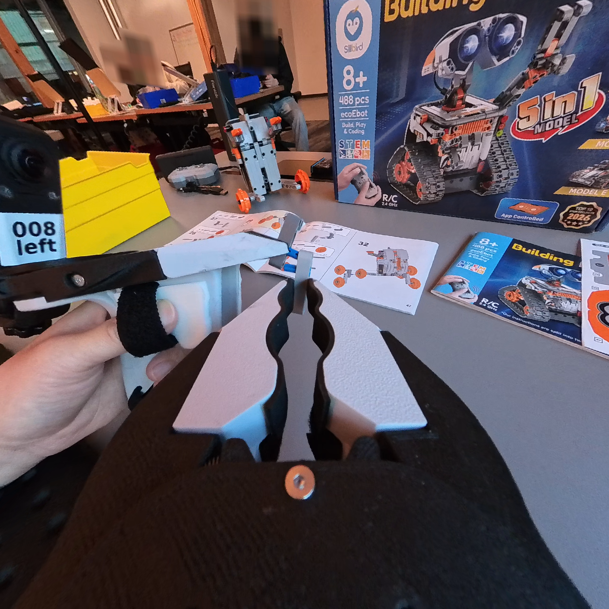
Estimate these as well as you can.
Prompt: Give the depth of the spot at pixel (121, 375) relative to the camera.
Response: Its depth is about 174 mm.

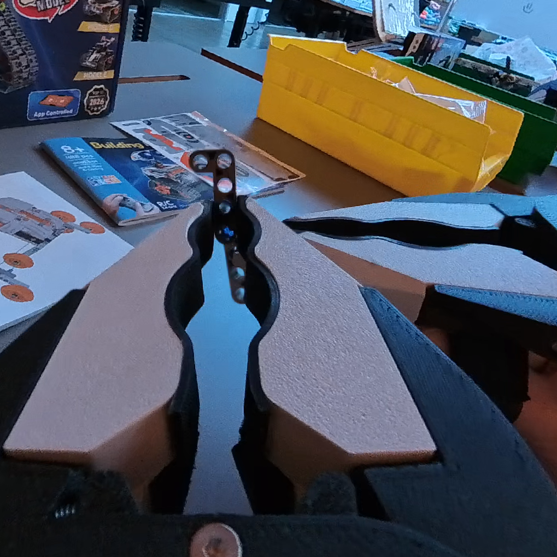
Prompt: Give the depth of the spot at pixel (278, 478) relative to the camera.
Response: Its depth is about 183 mm.

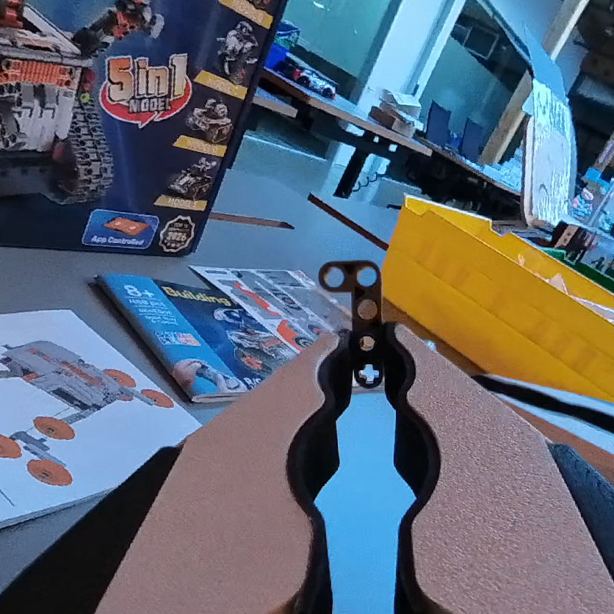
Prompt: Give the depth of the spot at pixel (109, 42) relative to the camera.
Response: Its depth is about 361 mm.

